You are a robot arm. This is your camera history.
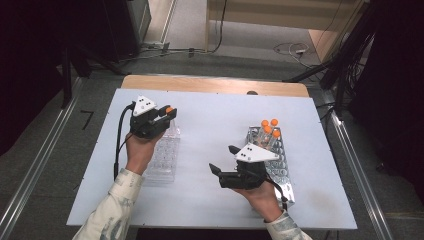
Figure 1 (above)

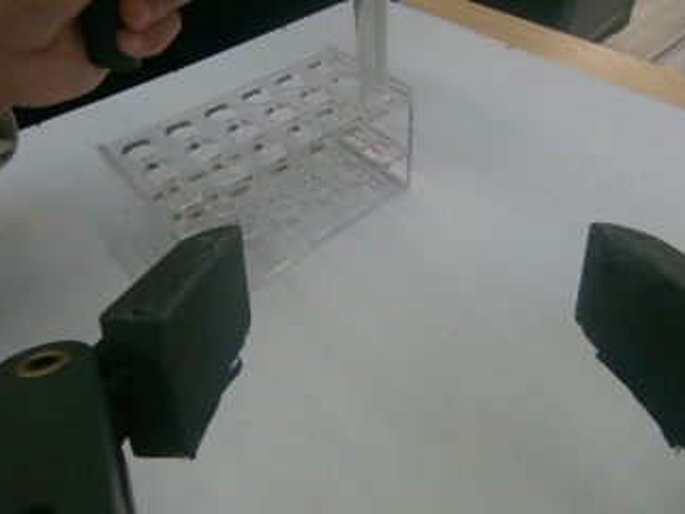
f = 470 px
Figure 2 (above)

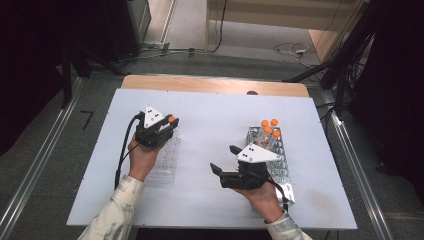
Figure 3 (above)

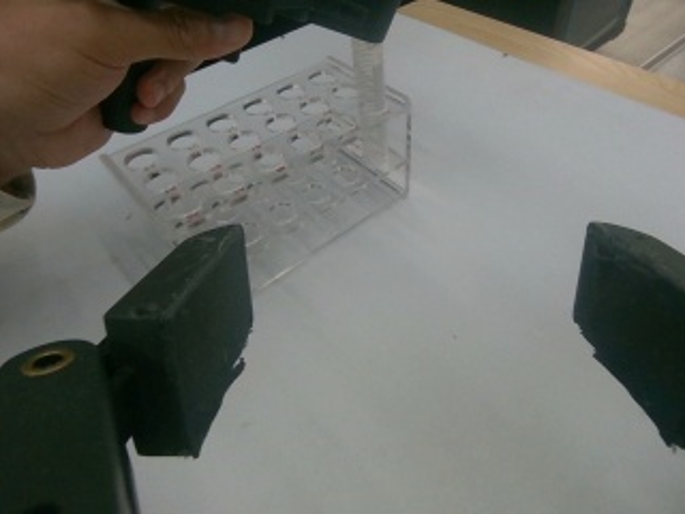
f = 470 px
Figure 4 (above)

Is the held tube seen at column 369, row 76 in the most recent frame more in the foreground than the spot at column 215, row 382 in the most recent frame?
no

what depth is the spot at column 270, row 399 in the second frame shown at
Roughly 0.226 meters from the viewpoint.

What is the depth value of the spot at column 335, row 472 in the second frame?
About 0.201 meters.

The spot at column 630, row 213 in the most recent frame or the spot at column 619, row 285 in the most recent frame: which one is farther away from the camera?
That would be the spot at column 630, row 213 in the most recent frame.

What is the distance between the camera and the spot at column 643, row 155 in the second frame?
The camera is 0.317 meters from the spot at column 643, row 155 in the second frame.

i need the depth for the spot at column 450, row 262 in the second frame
Maybe 0.270 meters.

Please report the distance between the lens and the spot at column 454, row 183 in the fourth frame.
It's about 0.324 meters away.

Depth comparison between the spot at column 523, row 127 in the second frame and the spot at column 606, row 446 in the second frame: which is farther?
The farther one is the spot at column 523, row 127 in the second frame.

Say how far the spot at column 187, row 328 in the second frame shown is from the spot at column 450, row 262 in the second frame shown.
Best guess: 0.213 meters.

